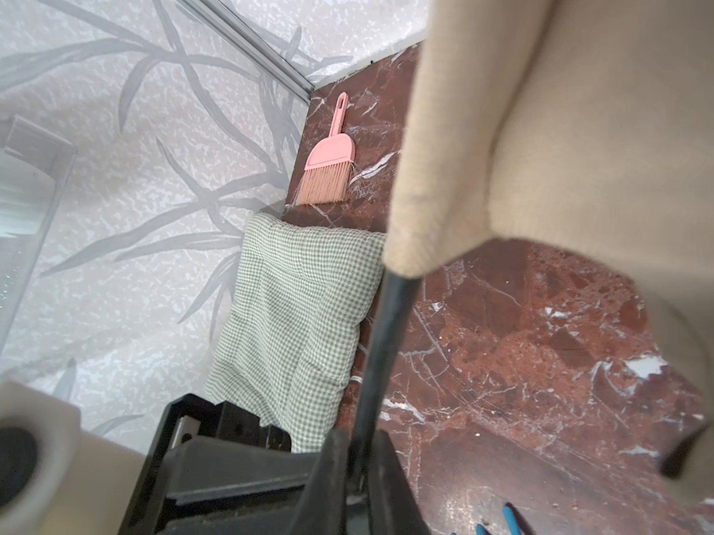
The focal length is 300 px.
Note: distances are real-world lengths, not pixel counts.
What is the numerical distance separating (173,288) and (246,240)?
0.494 ft

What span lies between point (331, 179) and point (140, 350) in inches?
17.04

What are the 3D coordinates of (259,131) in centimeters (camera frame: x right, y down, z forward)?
(-20.4, -26.4, 62.7)

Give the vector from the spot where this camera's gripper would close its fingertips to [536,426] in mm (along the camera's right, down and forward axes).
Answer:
(155, 77, 166)

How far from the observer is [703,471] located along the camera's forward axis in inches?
7.77

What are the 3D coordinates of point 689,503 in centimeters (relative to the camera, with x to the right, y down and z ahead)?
(21.9, 14.5, 19.8)

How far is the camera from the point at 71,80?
0.425 m

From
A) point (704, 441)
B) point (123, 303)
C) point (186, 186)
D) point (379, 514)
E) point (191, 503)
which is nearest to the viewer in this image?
point (379, 514)

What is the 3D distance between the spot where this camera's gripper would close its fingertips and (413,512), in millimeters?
34

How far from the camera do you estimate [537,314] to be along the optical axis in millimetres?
279

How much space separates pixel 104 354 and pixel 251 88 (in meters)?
0.522

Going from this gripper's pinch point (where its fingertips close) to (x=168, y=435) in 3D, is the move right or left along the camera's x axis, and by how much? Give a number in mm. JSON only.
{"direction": "left", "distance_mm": 87}

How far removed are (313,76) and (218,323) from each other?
0.522 metres

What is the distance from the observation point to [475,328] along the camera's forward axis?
0.312 metres

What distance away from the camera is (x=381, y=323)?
0.070 metres

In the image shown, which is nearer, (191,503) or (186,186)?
(191,503)

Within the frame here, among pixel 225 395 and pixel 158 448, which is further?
pixel 225 395

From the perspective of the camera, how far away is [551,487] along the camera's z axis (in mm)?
245

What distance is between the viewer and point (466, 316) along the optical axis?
12.62 inches

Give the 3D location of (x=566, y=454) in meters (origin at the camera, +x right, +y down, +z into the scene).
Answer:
(0.169, 0.141, 0.244)

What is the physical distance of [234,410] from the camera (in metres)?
0.165

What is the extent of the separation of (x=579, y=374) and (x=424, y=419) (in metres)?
0.153

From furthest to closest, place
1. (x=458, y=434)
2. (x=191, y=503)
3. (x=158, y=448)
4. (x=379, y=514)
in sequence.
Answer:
(x=458, y=434) > (x=158, y=448) > (x=191, y=503) > (x=379, y=514)

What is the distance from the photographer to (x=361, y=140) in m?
0.495

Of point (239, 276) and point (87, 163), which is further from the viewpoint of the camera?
point (239, 276)

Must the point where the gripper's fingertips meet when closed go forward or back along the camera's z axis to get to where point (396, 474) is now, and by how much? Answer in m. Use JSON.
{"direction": "back", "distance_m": 0.022}

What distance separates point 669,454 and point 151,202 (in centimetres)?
67.8
